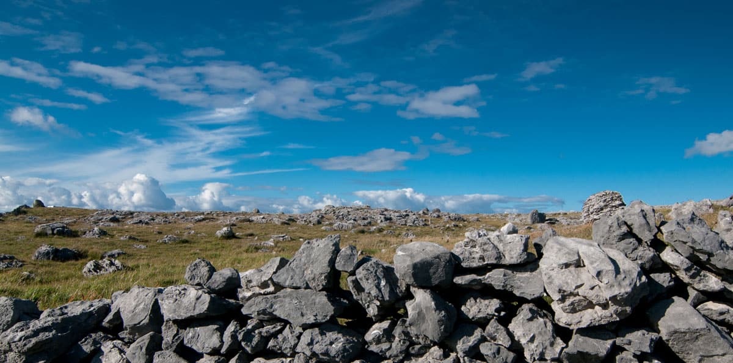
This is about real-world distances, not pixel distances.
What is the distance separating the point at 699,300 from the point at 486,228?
2888 centimetres

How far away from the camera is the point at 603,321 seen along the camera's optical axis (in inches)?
255

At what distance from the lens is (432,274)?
7.32 metres

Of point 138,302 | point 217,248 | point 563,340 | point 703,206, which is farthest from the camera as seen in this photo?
point 217,248

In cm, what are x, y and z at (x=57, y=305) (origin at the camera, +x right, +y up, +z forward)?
(-892, -359, 1123)

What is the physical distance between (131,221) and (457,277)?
49.6m

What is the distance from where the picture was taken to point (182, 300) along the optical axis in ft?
27.2

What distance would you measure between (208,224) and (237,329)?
132 feet

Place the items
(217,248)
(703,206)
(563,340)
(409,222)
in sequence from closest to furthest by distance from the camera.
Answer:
(563,340) → (703,206) → (217,248) → (409,222)

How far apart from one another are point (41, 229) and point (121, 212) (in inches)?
1215

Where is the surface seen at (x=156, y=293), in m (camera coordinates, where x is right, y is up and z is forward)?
(-4.82, -2.55, 8.91)

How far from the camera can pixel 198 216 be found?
57094 millimetres

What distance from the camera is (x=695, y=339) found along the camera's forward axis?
256 inches

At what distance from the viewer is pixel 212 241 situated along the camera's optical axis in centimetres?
3011

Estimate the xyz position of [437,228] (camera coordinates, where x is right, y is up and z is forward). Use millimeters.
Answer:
(7142, -4792, 39375)

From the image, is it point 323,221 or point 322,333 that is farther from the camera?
point 323,221

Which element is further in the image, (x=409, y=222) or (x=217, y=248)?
(x=409, y=222)

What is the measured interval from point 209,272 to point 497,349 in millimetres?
6190

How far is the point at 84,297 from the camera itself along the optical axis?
1153 centimetres

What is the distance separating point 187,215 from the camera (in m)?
58.9

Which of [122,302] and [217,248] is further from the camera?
[217,248]

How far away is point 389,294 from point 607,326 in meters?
3.83

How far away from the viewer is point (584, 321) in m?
6.62
